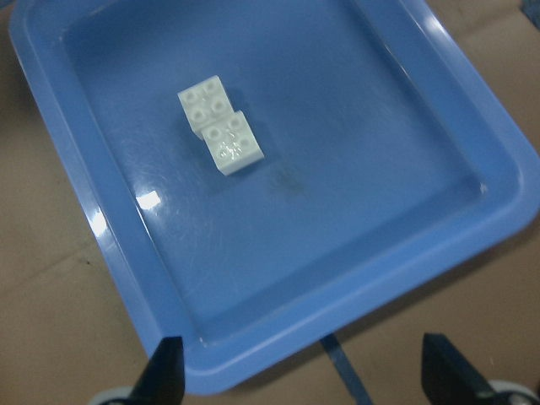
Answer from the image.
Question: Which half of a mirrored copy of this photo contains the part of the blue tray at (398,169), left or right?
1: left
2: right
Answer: 1

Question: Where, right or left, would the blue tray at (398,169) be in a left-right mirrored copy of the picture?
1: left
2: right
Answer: 1

